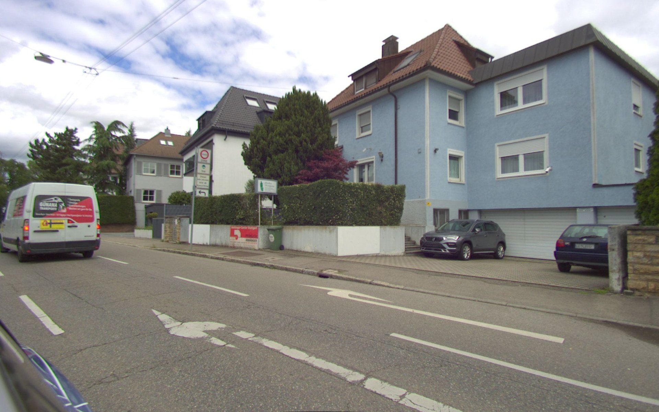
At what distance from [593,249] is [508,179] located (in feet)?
21.3

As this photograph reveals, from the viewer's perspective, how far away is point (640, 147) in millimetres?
15341

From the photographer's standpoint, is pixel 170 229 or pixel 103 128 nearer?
pixel 170 229

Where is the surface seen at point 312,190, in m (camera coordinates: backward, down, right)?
(-12.73, -0.53, -0.46)

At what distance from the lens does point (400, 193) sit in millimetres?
13595

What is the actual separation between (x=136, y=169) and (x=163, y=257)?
30444 millimetres

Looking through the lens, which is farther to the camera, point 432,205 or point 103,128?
point 103,128

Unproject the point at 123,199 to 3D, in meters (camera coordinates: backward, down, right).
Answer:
(-35.25, -0.48, -20.69)

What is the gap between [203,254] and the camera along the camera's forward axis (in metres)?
11.8

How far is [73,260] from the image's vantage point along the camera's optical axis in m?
9.38

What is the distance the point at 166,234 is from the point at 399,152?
13.4 meters

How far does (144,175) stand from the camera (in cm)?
3697

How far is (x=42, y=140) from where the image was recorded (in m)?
42.9

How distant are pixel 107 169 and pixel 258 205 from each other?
111 feet

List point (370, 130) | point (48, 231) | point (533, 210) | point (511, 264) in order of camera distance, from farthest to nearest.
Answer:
point (370, 130)
point (533, 210)
point (48, 231)
point (511, 264)

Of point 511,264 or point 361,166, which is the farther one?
point 361,166

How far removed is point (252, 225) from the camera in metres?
13.9

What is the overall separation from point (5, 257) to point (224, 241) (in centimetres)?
712

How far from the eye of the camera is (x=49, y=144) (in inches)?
1709

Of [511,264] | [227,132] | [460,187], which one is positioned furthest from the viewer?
[227,132]

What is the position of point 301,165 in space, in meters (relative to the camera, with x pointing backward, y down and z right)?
(-14.74, -1.65, -0.99)

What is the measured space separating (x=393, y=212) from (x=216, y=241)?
7.79 meters

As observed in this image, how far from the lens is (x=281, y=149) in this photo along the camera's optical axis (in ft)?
48.8
